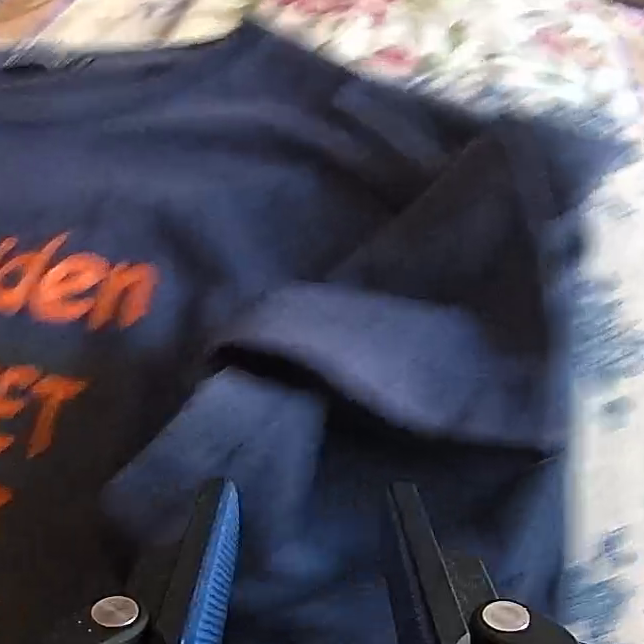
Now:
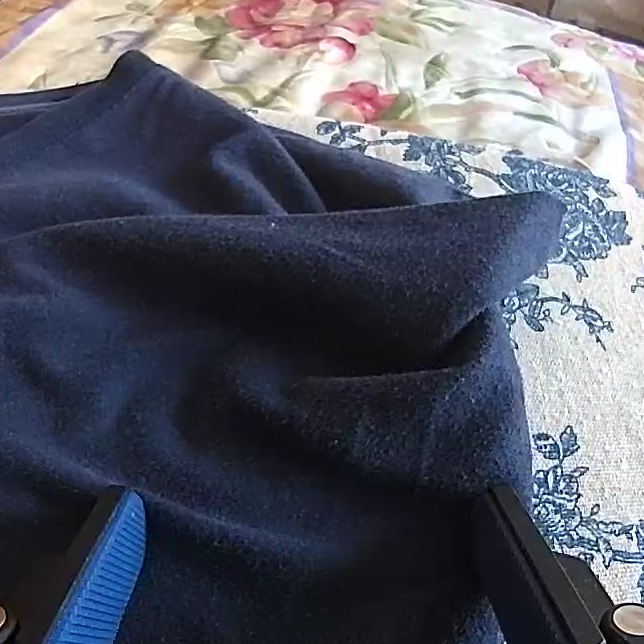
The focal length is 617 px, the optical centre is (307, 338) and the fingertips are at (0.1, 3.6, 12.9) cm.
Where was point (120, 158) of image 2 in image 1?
[265, 95]
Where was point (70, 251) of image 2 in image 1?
[228, 169]
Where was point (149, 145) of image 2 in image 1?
[287, 88]
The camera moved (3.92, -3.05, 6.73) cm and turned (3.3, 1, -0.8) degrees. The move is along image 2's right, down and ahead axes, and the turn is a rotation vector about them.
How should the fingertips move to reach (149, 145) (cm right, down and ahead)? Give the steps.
In image 1: (287, 88)
Lens distortion: large, but it has little effect on this depth
With the camera's turn undone = (287, 88) rotated by (-3.3, -1, 0.8) degrees = (280, 128)
Disparity in x = 280 - 149 = 131 px
Pixels from centre = 280 - 307 = -27 px
Depth = (focal length × move right - pixels from centre × move ahead) / disparity = (617 × 3.92 - (-27) × 6.73) / 131 = (2418.64 - (-181.71)) / 131 = 2600.35 / 131 = 19.8 cm
Right of the camera ≈ -5.4 cm
Down from the camera ≈ -6.6 cm
From the fingertips = (right, down, depth) - fingertips = (-5.4, -6.6, 19.8) - (0.1, 3.6, 12.9) = (-5.5, -10.2, 6.9) cm
Between the fingers? no
